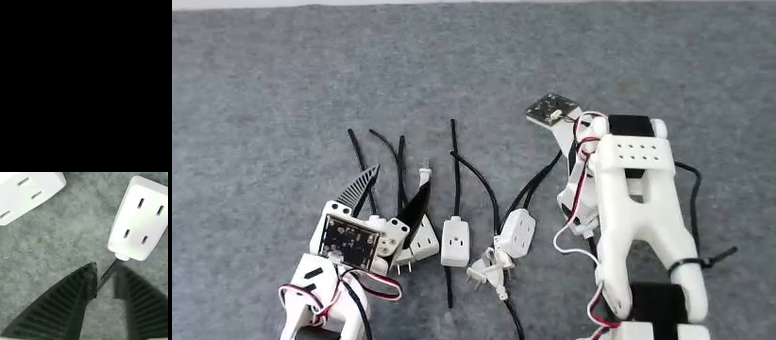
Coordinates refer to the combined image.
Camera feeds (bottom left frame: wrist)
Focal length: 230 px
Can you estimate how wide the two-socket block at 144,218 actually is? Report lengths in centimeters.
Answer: ~3 cm.
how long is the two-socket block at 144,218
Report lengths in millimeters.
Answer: ~57 mm.
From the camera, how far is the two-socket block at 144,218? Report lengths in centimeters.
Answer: ~14 cm.
